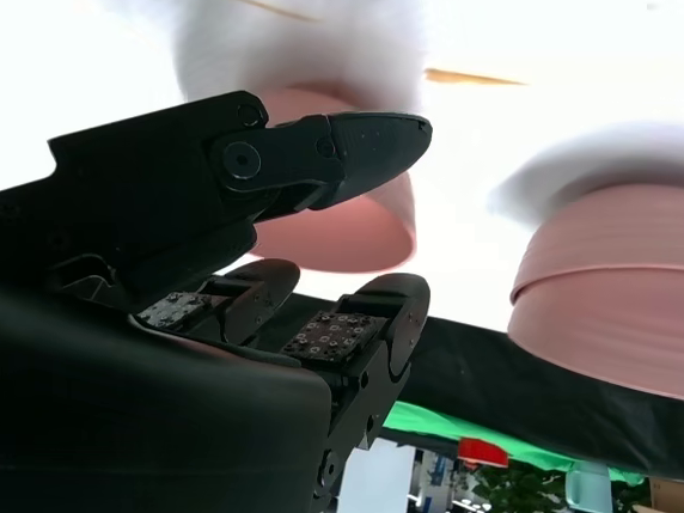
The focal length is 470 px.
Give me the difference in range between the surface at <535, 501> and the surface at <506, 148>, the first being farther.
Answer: about 3222 mm
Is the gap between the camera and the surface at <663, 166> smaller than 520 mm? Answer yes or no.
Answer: yes
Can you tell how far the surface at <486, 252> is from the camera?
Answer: about 360 mm
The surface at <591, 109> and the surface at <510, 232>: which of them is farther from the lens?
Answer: the surface at <510, 232>
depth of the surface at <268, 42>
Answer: about 194 mm
